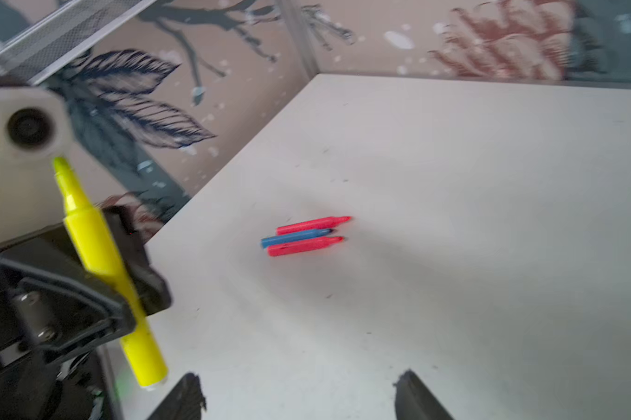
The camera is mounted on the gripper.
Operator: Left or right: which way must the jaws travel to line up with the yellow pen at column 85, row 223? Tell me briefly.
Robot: Going by the photo, left.
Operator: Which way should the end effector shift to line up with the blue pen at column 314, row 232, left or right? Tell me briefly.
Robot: It's right for the blue pen at column 314, row 232.
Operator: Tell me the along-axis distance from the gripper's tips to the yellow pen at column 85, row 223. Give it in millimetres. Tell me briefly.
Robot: Estimated 72mm.
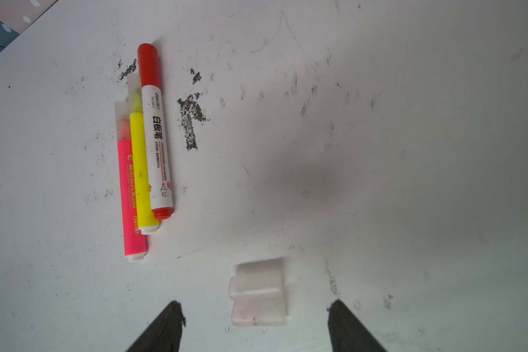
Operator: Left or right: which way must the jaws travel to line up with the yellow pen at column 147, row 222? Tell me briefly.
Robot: Going by the photo, left.
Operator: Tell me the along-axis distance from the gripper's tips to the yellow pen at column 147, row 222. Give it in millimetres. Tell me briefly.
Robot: Estimated 82mm.
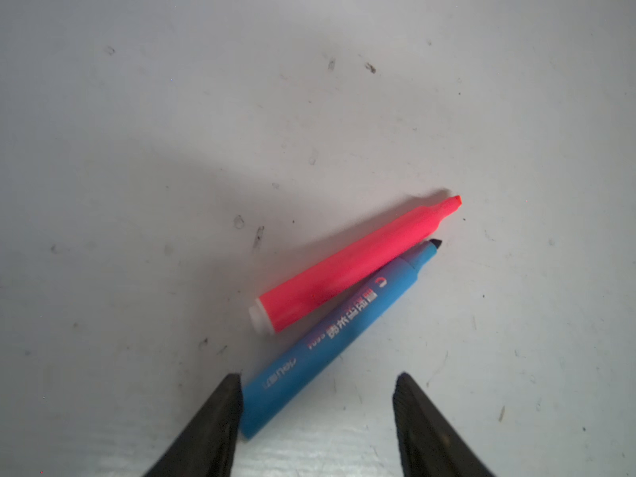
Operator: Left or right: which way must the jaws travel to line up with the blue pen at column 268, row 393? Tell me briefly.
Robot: Going by the photo, left.
